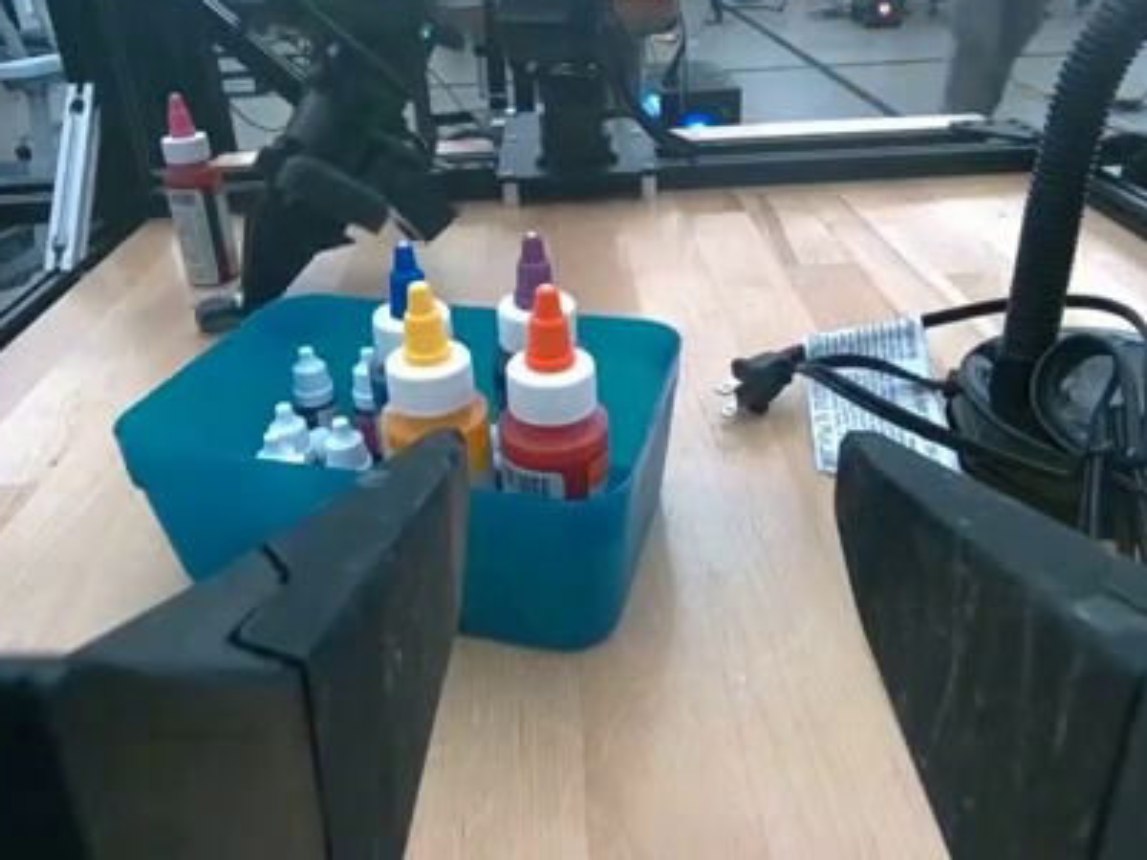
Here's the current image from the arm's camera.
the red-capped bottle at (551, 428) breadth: 25 mm
